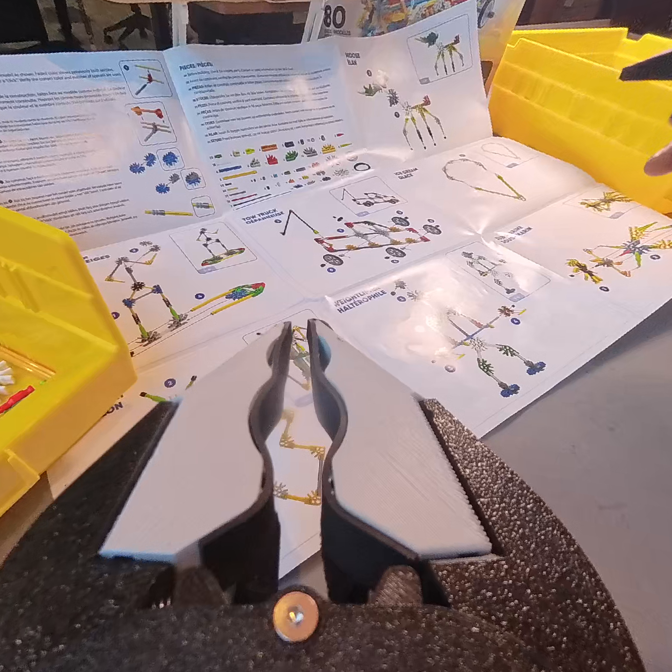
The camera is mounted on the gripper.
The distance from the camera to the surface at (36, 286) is 6.9in.
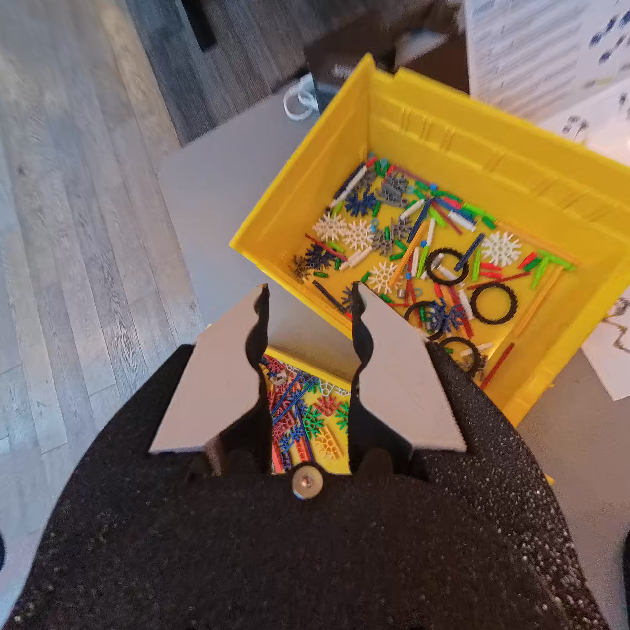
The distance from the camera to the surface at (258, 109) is 14.7in.
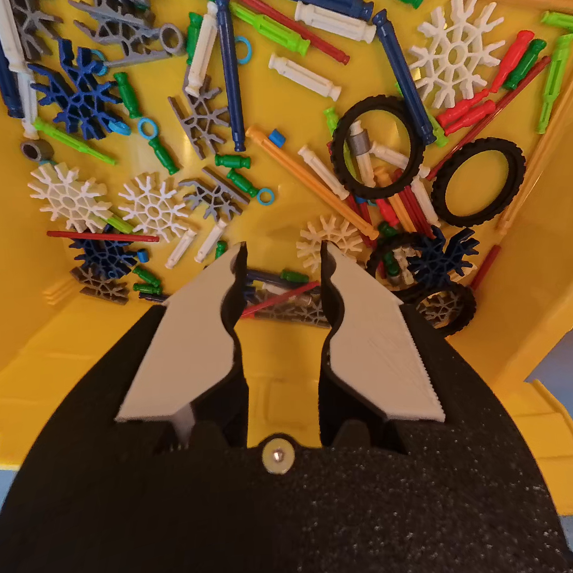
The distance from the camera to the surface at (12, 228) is 5.5in.
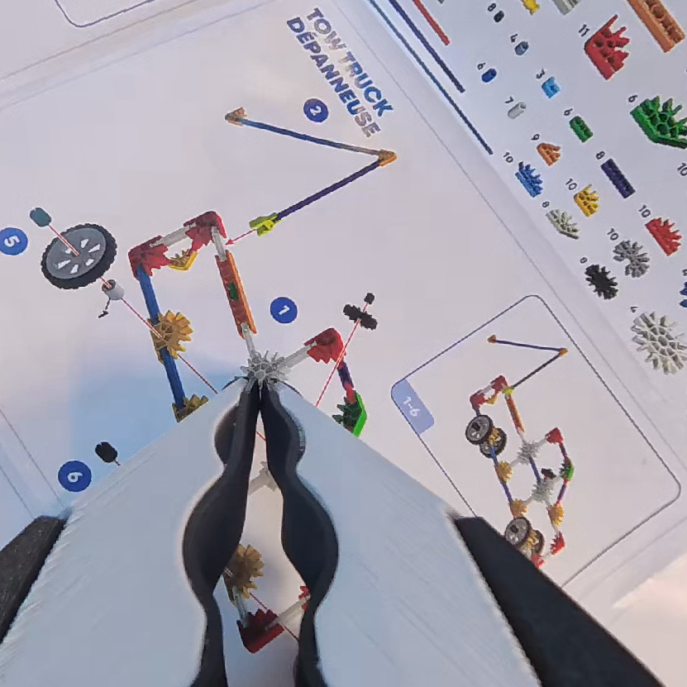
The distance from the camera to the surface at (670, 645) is 6.5in.
